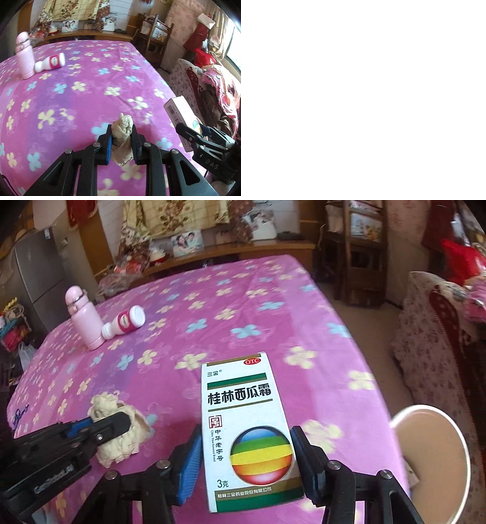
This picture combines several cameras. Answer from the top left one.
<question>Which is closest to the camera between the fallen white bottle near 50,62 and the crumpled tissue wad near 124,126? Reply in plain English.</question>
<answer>Of the fallen white bottle near 50,62 and the crumpled tissue wad near 124,126, the shallower in depth is the crumpled tissue wad.</answer>
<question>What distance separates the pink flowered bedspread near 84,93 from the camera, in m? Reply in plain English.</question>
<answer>Relative to the camera, the pink flowered bedspread near 84,93 sits at a depth of 0.207 m.</answer>
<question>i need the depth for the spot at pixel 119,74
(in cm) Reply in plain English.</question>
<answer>The spot at pixel 119,74 lies at roughly 28.9 cm from the camera.</answer>
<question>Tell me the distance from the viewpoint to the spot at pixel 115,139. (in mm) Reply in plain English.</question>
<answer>The camera sees the spot at pixel 115,139 at a depth of 96 mm.</answer>
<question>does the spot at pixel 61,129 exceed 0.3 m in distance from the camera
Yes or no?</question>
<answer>no</answer>
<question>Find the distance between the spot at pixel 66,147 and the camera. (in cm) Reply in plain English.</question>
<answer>Along the camera's viewing axis, the spot at pixel 66,147 is 12.6 cm out.</answer>
